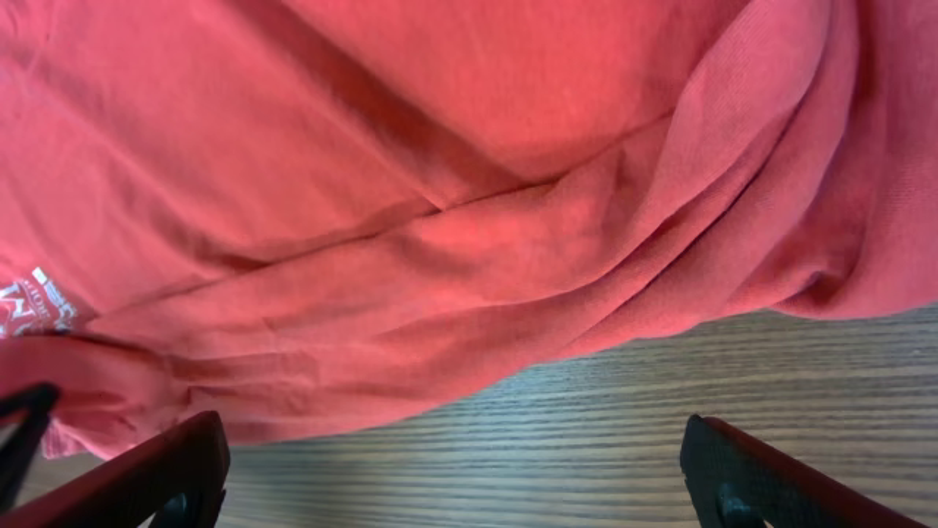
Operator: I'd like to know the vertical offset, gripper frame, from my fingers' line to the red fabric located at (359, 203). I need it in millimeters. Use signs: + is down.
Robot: -9
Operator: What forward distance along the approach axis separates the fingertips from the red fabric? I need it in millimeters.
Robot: 125
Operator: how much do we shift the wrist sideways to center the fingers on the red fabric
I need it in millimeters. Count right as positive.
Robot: -46
